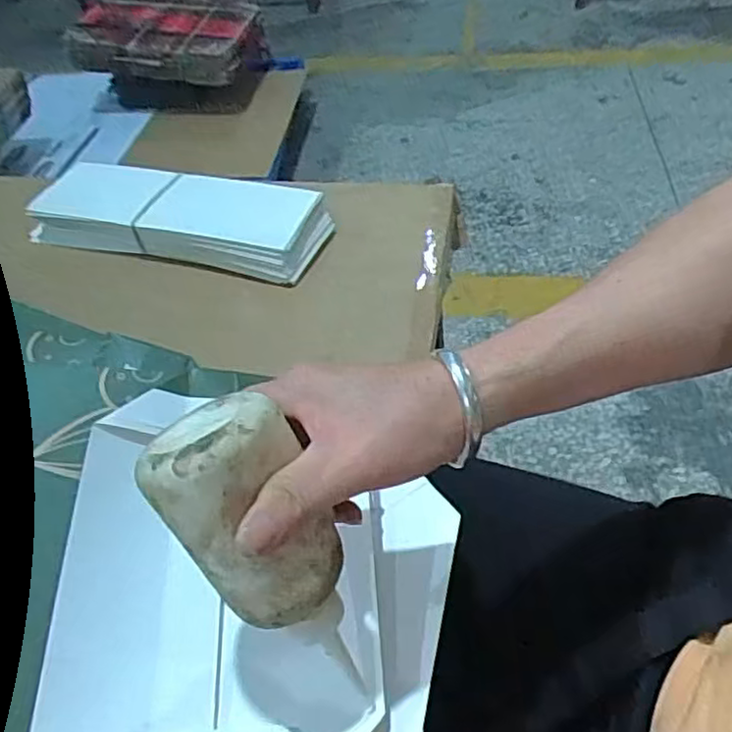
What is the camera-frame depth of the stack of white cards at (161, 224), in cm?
64.3
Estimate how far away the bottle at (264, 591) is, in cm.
29.4
